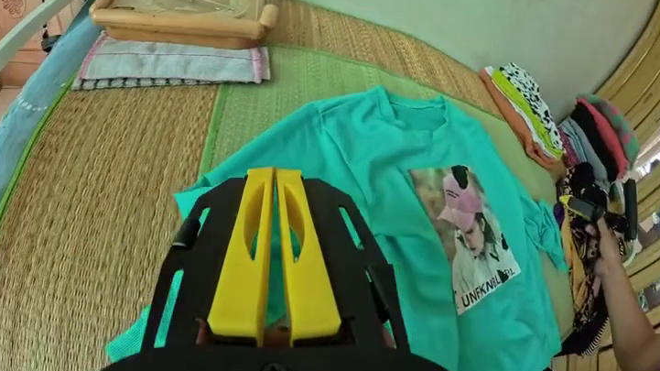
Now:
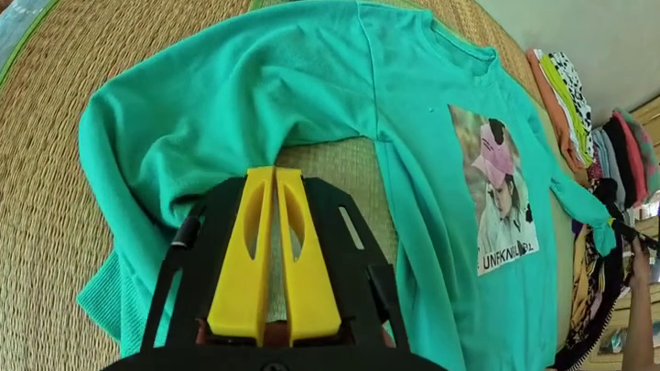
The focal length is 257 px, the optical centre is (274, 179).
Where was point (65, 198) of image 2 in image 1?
[85, 266]
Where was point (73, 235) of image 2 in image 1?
[94, 294]
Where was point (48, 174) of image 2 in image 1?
[70, 248]
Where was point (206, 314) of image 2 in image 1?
on the gripper
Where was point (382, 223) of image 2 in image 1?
hidden
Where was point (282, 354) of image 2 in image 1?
on the gripper
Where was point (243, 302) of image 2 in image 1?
on the gripper
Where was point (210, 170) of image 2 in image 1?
hidden
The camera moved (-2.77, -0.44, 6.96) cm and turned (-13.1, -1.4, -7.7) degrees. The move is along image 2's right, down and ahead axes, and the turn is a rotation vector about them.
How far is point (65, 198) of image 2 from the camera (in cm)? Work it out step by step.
In image 1: (85, 266)
Lens distortion: too large to triangulate
Estimated depth ≈ 18.9 cm
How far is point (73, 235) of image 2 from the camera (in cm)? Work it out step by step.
In image 1: (94, 294)
Lens distortion: too large to triangulate
Estimated depth ≈ 18.4 cm
